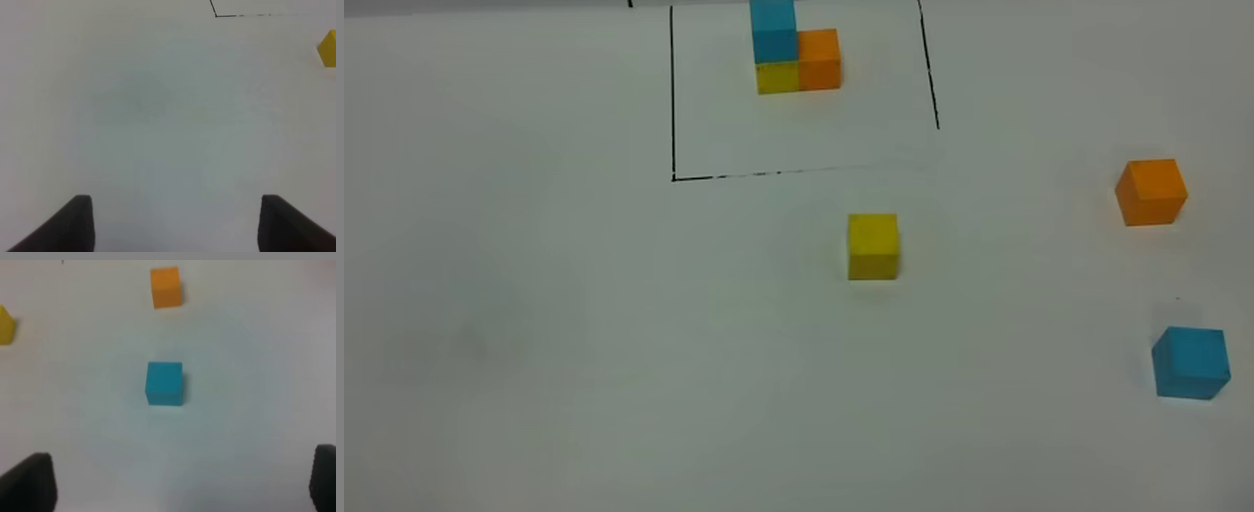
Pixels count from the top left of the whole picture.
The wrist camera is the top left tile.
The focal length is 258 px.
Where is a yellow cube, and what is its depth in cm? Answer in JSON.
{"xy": [329, 48], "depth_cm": 44.4}
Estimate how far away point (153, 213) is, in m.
0.313
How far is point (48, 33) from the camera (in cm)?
44.7
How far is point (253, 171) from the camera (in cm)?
34.8
